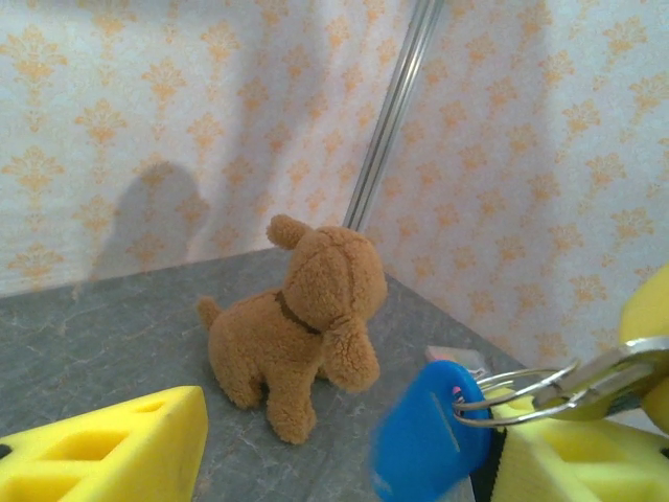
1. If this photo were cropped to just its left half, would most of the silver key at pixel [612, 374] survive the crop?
No.
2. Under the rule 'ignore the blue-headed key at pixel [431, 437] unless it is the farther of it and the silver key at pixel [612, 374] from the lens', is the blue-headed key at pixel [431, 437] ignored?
No.
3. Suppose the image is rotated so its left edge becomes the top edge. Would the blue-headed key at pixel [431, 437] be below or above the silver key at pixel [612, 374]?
Above.
